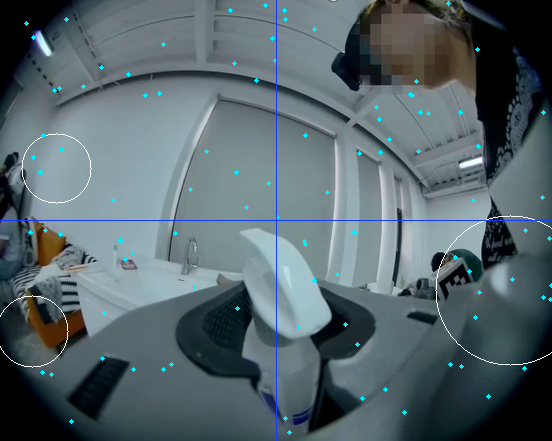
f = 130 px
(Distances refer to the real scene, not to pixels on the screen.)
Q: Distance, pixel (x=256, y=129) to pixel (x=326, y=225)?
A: Looks like 1.32 meters.
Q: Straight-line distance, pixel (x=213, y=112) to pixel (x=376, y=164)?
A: Best guess: 2.64 meters.
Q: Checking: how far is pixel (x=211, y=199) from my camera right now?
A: About 1.06 meters.
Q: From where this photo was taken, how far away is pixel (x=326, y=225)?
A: I'd estimate 1.41 meters.
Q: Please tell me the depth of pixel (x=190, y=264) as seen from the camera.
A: Somewhere near 0.76 meters.
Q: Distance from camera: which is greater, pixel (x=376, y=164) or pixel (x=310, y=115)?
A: Pixel (x=376, y=164), I'd say.
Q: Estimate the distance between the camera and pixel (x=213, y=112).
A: Roughly 1.11 meters from the viewpoint.
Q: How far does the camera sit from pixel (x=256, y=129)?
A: About 1.25 meters from the camera.
